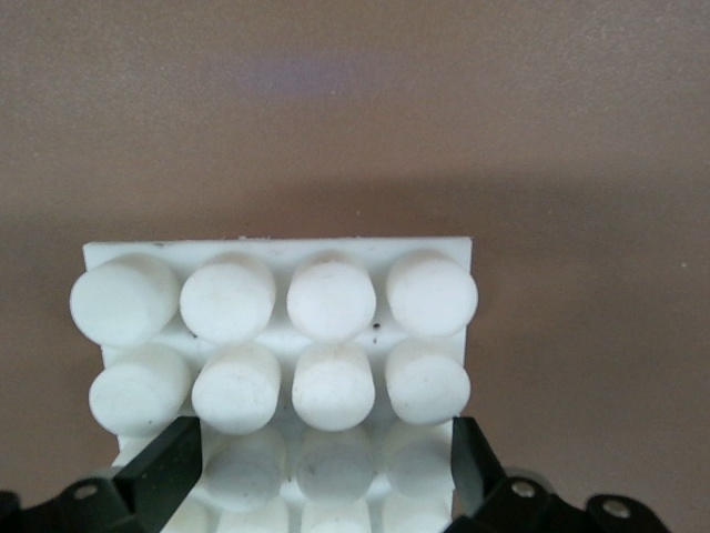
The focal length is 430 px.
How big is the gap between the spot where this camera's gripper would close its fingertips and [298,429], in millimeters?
13

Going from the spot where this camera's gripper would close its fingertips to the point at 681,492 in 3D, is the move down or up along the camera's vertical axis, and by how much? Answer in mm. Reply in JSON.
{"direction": "down", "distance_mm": 37}

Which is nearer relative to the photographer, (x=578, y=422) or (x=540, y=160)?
(x=540, y=160)

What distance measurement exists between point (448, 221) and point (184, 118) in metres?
0.09

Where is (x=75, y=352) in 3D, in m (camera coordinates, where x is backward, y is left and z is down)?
(-0.149, 0.099, 0.030)

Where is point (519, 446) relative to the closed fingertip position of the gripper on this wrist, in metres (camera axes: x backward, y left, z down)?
(-0.008, -0.076, 0.012)

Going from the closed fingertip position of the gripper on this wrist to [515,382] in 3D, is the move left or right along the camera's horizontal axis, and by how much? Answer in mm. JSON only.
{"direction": "right", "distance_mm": 71}

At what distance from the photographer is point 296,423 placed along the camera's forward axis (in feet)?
0.51

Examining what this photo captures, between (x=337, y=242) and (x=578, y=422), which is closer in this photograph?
(x=337, y=242)

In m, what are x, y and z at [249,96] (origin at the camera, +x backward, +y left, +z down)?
(-0.131, 0.033, -0.053)

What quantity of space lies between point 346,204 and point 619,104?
95mm

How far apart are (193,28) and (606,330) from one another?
174 mm

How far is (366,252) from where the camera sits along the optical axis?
0.14 meters

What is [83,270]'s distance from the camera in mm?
142

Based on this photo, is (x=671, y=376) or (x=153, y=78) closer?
(x=153, y=78)

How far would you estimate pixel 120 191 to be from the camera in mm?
136

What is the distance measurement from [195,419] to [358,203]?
94mm

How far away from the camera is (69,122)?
12.9cm

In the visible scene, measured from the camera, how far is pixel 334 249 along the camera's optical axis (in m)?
0.14

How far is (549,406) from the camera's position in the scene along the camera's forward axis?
0.552ft

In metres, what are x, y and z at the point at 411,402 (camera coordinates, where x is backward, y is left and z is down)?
(-0.140, -0.017, 0.044)

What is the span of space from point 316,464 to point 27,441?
0.11 metres

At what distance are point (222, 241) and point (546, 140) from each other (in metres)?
0.11

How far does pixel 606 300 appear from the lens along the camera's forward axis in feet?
0.52

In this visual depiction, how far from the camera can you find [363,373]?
143 millimetres
